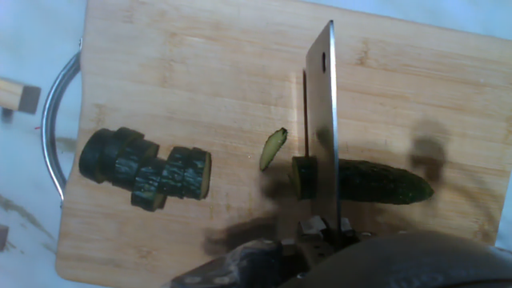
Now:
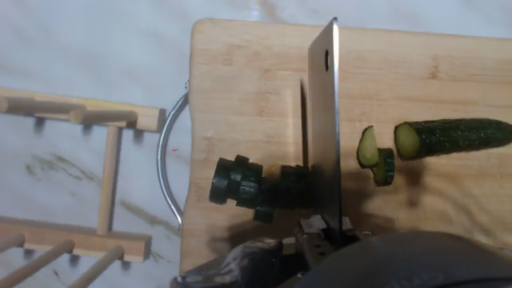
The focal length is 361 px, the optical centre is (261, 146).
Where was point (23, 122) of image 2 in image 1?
out of view
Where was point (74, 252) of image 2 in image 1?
out of view
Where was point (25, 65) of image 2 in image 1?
out of view
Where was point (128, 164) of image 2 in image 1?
out of view
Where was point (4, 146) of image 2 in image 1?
out of view
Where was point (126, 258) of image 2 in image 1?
out of view
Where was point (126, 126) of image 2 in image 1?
out of view
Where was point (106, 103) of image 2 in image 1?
out of view
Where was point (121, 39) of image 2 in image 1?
out of view
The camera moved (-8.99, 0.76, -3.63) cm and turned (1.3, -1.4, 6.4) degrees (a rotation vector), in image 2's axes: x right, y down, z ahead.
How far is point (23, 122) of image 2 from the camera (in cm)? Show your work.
Same point in image 1: out of view, so can't triangulate
Depth by eye ≈ 32.2 cm
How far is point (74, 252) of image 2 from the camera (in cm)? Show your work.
Same point in image 1: out of view, so can't triangulate
Depth by eye ≈ 30.8 cm
